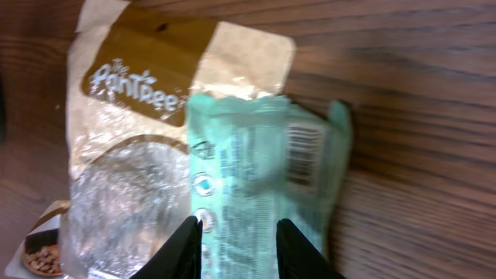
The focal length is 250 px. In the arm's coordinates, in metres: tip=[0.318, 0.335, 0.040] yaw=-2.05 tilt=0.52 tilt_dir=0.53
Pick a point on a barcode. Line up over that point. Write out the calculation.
Barcode: pixel (305, 134)
Where the gripper would land: (266, 208)
Gap right in the picture ≈ 0.016 m
Gap up in the picture ≈ 0.034 m
Picture right, in the arm's axes = (cos(yaw), sin(yaw)) = (cos(-2.05), sin(-2.05)) = (-0.461, -0.887)
Picture up, in the arm's axes = (-sin(yaw), cos(yaw)) = (0.887, -0.461)
Move = gap right × picture right + gap up × picture up = 0.016 × (-0.461, -0.887) + 0.034 × (0.887, -0.461) = (0.023, -0.030) m
New position = tip + move = (0.318, 0.335) + (0.023, -0.030) = (0.341, 0.305) m
Length of the move = √(0.023² + (-0.030)²) = 0.038 m
Lined up before the move (within 0.02 m)? 0.038 ≥ 0.02, so no
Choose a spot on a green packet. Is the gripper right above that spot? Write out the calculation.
Green packet: pixel (269, 151)
Where the gripper would land: (266, 208)
Gap right in the picture ≈ 0.001 m
Gap up in the picture ≈ 0.026 m
Picture right, in the arm's axes = (cos(yaw), sin(yaw)) = (cos(-2.05), sin(-2.05)) = (-0.461, -0.887)
Picture up, in the arm's axes = (-sin(yaw), cos(yaw)) = (0.887, -0.461)
Move = gap right × picture right + gap up × picture up = 0.001 × (-0.461, -0.887) + 0.026 × (0.887, -0.461) = (0.023, -0.013) m
New position = tip + move = (0.318, 0.335) + (0.023, -0.013) = (0.341, 0.322) m
Length of the move = √(0.023² + (-0.013)²) = 0.026 m
Lined up (within 0.02 m)? 0.026 ≥ 0.02, so no
